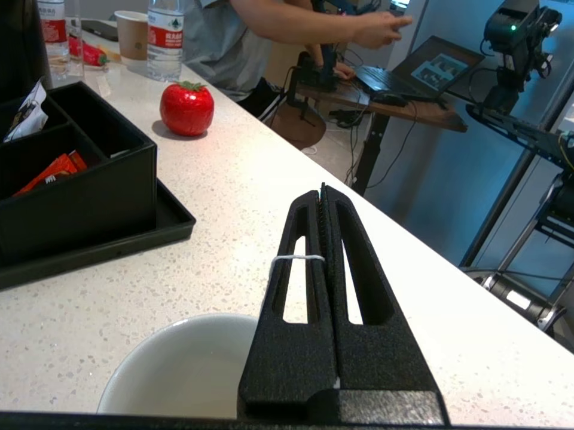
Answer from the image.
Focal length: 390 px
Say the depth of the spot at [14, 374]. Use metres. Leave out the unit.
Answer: 0.231
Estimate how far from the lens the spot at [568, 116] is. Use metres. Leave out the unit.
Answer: 1.229
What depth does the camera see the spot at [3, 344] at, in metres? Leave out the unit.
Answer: 0.245
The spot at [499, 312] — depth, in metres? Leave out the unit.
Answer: 0.353
